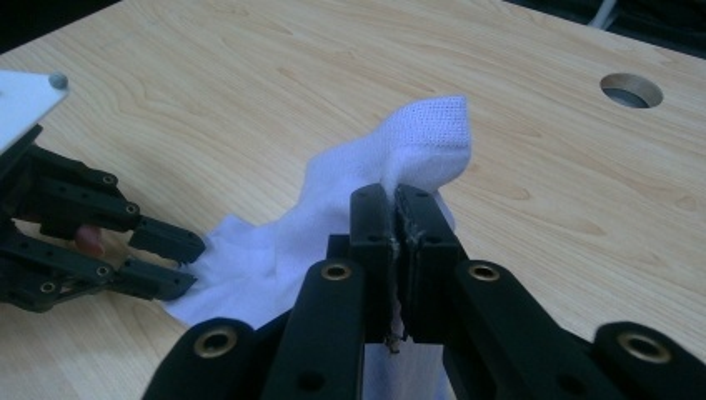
> Let me know the depth of the surface at (268, 357). Measure in cm. Answer in a sentence.
The camera is separated from the surface at (268, 357) by 6.2 centimetres.
> Depth ordering question: the surface at (568, 34) in front of the surface at (235, 185) relative to the camera? (yes/no)
No.
> Depth to the surface at (670, 39), please. Measure in cm. Answer in a sentence.
The estimated depth of the surface at (670, 39) from the camera is 136.0 centimetres.
> Estimate how far from the lens the surface at (328, 22) is. Measure in cm. Answer in a sentence.
The camera is separated from the surface at (328, 22) by 41.0 centimetres.
